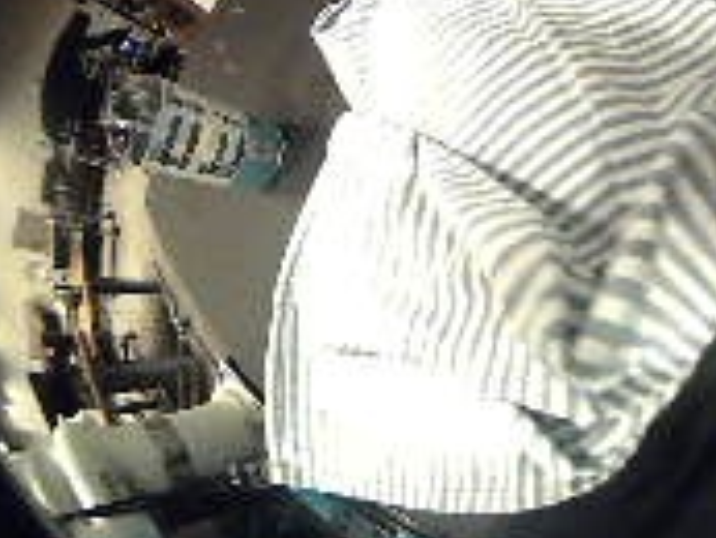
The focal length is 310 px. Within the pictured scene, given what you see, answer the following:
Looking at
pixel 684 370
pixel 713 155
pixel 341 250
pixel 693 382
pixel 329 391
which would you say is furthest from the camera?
pixel 329 391

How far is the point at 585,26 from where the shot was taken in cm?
11.6

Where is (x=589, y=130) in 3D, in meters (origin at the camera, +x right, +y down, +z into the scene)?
(0.124, -0.072, 0.125)

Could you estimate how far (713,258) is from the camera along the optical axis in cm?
7.1

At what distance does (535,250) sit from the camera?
0.286 feet

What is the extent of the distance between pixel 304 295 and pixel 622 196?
0.813ft

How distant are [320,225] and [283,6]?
0.987 feet

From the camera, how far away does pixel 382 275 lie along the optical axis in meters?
0.21

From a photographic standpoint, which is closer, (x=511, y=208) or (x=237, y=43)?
(x=511, y=208)

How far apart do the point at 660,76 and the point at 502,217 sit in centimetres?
14.7

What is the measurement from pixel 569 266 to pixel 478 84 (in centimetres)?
14.1

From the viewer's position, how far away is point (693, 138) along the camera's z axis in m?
0.05

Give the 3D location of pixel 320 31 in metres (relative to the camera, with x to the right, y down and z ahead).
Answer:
(-0.051, -0.204, 0.236)

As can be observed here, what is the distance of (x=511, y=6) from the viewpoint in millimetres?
147

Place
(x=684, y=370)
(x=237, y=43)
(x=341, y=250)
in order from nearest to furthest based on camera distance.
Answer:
(x=684, y=370), (x=341, y=250), (x=237, y=43)

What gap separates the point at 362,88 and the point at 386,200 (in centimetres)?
10.2

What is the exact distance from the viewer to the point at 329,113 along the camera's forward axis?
0.26 meters

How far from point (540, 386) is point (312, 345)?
0.20 m

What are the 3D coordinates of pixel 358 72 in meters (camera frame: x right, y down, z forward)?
(-0.010, -0.158, 0.230)

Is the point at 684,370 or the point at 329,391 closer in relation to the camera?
the point at 684,370

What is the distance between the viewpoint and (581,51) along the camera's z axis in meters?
0.11

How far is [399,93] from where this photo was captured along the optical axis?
20.9 centimetres

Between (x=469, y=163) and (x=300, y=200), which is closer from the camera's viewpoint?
(x=469, y=163)
